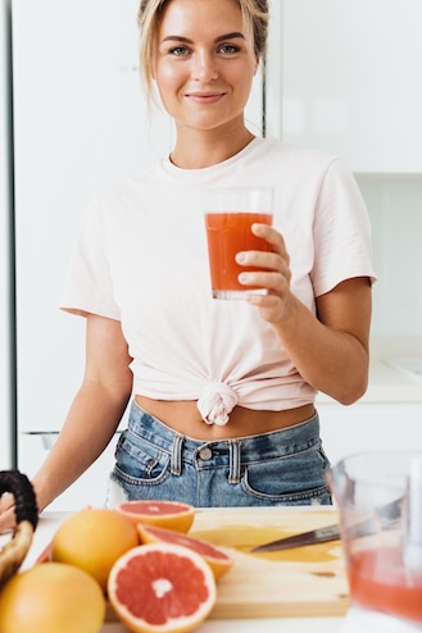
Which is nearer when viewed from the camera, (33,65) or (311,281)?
(311,281)

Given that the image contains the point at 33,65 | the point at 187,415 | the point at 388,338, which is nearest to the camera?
the point at 187,415

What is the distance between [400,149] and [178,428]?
4.77 ft

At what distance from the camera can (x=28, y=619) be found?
803mm

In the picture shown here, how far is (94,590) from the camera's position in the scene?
829 millimetres

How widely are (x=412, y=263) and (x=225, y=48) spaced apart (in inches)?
67.4

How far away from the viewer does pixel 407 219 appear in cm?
308

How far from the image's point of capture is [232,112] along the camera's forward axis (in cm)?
154

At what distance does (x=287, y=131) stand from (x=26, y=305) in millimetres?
847

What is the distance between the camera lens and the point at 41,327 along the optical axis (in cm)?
249

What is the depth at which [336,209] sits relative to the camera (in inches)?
60.5

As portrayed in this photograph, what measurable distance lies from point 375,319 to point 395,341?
0.09m

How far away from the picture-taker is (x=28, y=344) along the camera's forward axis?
2492 mm

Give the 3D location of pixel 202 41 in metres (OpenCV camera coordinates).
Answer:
(-0.01, -0.42, 1.50)

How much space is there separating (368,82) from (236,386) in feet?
4.72

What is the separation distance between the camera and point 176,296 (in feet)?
5.04

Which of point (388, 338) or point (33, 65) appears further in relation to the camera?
point (388, 338)

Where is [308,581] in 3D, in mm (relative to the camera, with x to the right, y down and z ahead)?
(97, 263, 980)

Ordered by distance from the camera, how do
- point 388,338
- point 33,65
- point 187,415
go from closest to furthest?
1. point 187,415
2. point 33,65
3. point 388,338

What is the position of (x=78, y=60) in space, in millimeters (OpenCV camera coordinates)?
(-331, -640, 2456)

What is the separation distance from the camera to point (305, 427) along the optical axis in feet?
4.96

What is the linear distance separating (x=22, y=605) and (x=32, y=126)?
1826 mm

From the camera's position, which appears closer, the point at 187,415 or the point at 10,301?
the point at 187,415
